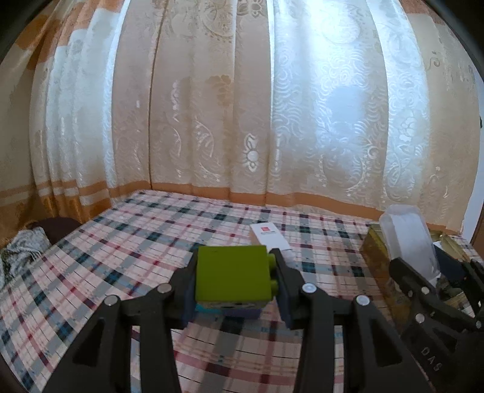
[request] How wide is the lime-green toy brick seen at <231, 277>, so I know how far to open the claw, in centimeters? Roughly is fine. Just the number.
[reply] 4
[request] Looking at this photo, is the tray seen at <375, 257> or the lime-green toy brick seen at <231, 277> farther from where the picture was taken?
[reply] tray
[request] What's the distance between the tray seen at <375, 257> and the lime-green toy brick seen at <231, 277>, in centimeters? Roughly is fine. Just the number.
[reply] 26
